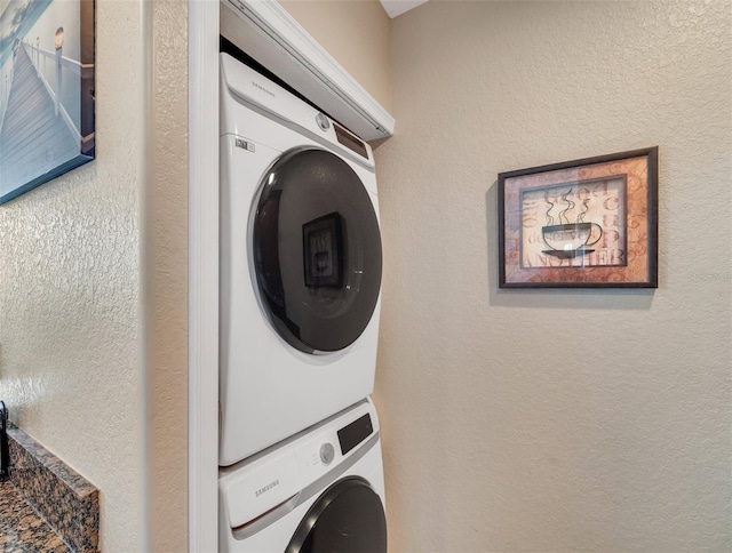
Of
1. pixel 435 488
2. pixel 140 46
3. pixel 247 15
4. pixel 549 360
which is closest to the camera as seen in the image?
pixel 140 46

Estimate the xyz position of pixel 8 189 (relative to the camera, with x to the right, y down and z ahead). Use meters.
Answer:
(-0.99, -0.24, 0.85)

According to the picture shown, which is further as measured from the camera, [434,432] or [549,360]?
[434,432]

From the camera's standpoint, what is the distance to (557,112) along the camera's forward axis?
3.38 ft

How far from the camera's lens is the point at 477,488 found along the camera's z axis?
1148 millimetres

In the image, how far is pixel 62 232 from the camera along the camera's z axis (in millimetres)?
683

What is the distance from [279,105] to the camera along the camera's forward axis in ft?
2.48

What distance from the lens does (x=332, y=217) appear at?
2.76ft

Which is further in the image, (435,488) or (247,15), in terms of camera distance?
(435,488)

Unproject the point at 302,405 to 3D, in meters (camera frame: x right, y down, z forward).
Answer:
(-0.16, 0.33, 0.78)

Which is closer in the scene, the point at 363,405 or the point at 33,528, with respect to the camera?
the point at 33,528

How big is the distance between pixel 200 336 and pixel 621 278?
3.73 feet

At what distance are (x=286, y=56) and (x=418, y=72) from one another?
69 centimetres

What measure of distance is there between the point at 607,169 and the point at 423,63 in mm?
813

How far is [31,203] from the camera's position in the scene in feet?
2.59

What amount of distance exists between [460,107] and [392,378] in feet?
3.73

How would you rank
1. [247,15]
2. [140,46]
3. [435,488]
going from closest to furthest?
[140,46]
[247,15]
[435,488]

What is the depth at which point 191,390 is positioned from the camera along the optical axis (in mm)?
529

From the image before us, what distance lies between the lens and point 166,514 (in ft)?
1.63

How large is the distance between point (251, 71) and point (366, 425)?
1075 millimetres

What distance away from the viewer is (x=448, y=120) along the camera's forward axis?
121cm

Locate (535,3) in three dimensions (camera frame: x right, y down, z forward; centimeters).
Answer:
(58, -94, 105)

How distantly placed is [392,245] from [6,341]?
4.38 feet
